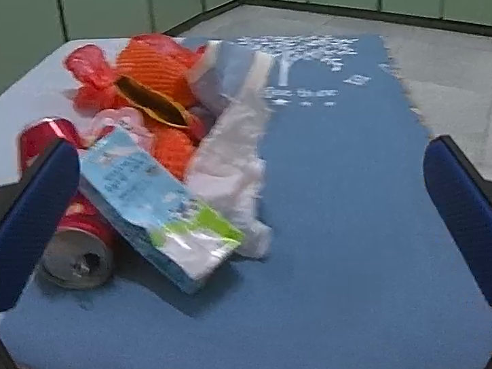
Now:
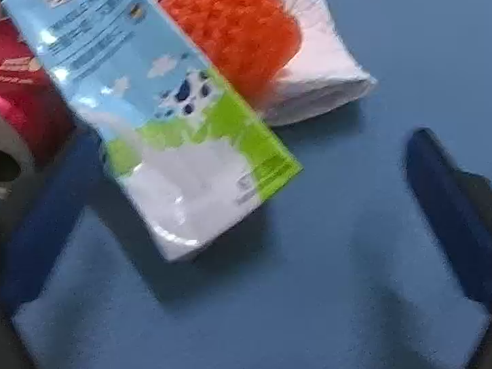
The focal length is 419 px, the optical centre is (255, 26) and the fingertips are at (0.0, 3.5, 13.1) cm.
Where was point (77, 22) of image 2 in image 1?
[118, 176]
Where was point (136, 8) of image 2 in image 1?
[151, 169]
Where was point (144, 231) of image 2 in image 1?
[170, 281]
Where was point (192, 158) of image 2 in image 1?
[192, 237]
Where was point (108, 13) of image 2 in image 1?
[135, 171]
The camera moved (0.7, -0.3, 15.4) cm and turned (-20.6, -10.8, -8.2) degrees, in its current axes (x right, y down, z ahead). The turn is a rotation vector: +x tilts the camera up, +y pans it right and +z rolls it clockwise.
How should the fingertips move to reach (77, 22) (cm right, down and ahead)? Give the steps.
In image 1: (118, 176)
Lens distortion: too large to triangulate
Depth by eye ≈ 13.7 cm
Right of the camera ≈ -6.2 cm
Down from the camera ≈ -0.1 cm
From the fingertips = (right, down, depth) - fingertips = (-6.2, -0.1, 13.7) - (0.0, 3.5, 13.1) = (-6.2, -3.6, 0.6) cm
Is that point where the fingertips would close? no
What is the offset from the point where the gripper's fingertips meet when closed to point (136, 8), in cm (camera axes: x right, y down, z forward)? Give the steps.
In image 1: (151, 169)
Lens distortion: too large to triangulate
Depth by eye ≈ 14.3 cm
Right of the camera = (x - centre x) × depth / focal length = (136 - 255) × 14.3 / 419 = -4.1 cm
Down from the camera = (y - centre y) × depth / focal length = (8 - 26) × 14.3 / 419 = -0.6 cm
From the fingertips = (right, down, depth) - fingertips = (-4.1, -0.6, 14.3) - (0.0, 3.5, 13.1) = (-4.1, -4.1, 1.2) cm
Is that point where the fingertips would close? no
